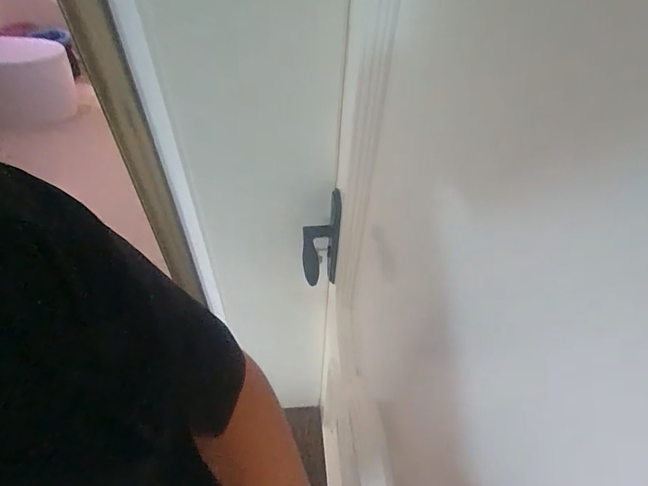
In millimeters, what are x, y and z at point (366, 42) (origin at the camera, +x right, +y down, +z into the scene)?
(39, -183, 360)

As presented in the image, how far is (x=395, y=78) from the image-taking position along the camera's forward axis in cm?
40.0

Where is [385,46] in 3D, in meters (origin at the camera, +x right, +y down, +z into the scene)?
(0.056, -0.176, 0.354)

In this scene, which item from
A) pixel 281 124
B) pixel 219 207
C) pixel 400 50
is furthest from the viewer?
pixel 219 207

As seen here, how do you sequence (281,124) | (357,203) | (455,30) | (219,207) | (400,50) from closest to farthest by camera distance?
1. (455,30)
2. (400,50)
3. (281,124)
4. (357,203)
5. (219,207)

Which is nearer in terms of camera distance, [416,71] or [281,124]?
[416,71]

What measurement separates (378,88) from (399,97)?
0.081ft

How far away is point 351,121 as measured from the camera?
0.507 m

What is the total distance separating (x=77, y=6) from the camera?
2.013 feet

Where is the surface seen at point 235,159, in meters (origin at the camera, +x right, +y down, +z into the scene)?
(-0.143, -0.136, 0.642)

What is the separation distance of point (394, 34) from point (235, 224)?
1.614 ft

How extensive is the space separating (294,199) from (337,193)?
3.34 inches

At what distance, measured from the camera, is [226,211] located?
2.389ft

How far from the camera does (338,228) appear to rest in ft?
2.292

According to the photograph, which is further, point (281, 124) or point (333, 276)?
point (333, 276)

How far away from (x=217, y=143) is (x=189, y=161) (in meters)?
0.070

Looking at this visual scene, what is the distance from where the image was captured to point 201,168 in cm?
66.3

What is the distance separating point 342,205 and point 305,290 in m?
0.219

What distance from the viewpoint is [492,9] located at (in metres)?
0.265

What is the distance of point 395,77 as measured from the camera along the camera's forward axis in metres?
0.397

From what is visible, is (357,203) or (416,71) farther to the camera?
(357,203)

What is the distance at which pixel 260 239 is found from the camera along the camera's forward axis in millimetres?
762

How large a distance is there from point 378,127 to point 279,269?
39.3 centimetres
